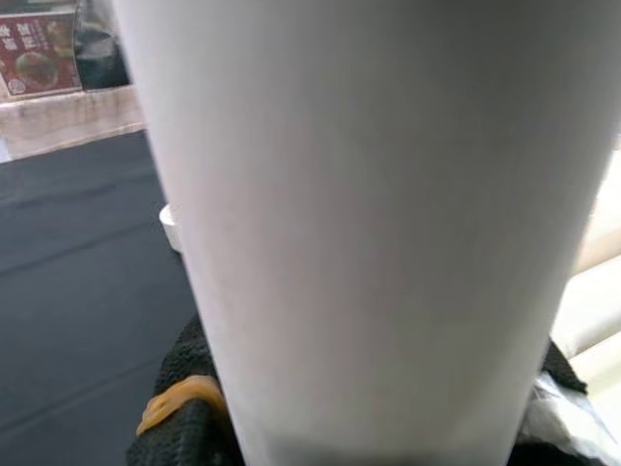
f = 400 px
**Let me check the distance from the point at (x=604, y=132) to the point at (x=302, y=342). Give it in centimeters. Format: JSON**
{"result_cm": 4.7}

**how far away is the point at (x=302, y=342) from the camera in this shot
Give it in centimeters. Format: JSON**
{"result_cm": 5.7}

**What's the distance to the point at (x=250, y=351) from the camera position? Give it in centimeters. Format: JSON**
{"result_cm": 6.1}

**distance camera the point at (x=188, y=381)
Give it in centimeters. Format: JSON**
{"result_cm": 6.9}

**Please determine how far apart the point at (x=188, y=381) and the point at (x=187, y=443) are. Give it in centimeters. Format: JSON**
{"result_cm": 1.0}

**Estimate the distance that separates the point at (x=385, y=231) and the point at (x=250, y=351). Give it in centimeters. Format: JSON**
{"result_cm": 2.9}

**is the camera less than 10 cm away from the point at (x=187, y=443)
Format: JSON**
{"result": true}

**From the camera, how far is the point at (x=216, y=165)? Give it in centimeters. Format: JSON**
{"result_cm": 5.0}

